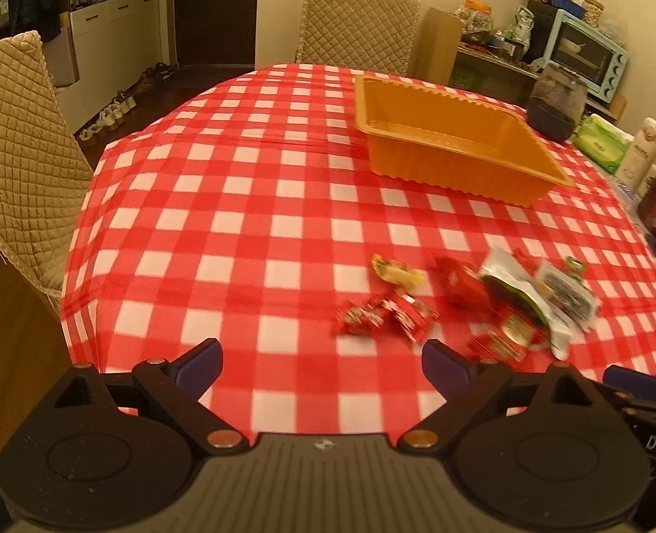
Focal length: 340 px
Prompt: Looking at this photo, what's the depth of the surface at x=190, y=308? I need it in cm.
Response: 23.6 centimetres from the camera.

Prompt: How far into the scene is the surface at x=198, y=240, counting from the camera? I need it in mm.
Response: 281 millimetres from the camera.

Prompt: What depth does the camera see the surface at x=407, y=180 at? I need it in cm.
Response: Depth: 37.4 centimetres.

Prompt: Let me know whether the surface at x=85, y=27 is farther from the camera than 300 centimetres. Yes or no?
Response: no

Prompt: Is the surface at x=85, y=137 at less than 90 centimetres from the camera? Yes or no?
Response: no

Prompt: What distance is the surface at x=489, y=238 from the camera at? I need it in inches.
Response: About 13.0 inches from the camera.

